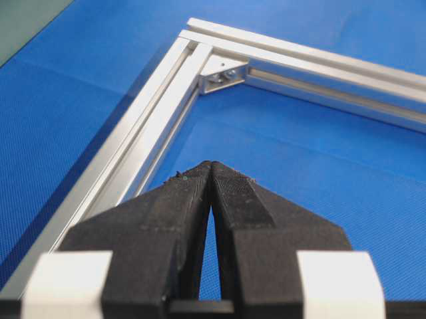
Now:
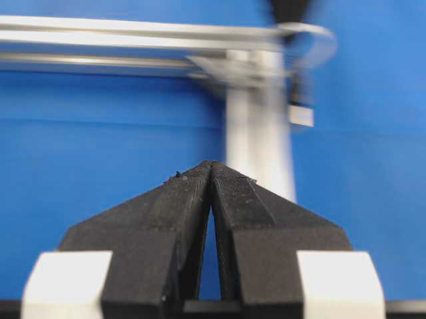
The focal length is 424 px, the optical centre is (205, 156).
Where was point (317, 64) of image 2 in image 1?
out of view
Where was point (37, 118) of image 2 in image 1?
[302, 147]
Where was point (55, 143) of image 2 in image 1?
[321, 177]
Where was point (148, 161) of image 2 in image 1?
[414, 220]
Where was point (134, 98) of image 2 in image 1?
[395, 149]
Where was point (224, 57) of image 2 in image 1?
out of view
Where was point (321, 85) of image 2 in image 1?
out of view
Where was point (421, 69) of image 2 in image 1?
out of view
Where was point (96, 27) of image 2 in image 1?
[373, 71]
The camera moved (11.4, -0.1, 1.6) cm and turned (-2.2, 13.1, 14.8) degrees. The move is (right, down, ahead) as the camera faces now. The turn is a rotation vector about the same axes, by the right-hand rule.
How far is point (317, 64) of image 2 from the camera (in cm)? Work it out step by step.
In image 1: out of view, so can't triangulate
Depth ≈ 36.0 cm
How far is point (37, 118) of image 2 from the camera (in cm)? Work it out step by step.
In image 1: (302, 147)
Lens distortion: small
Corrected for the turn = (302, 147) rotated by (2.2, -13.1, -14.8) degrees = (197, 120)
Disparity in x = 197 − 37 = 160 px
Pixels from centre = 197 − 205 = -8 px
Depth = (focal length × move right − pixels from centre × move ahead) ÷ disparity = (424 × 11.4 − (-8) × 1.6) ÷ 160 = (4833.6 − (-12.8)) ÷ 160 = 4846.4 ÷ 160 = 30.3 cm
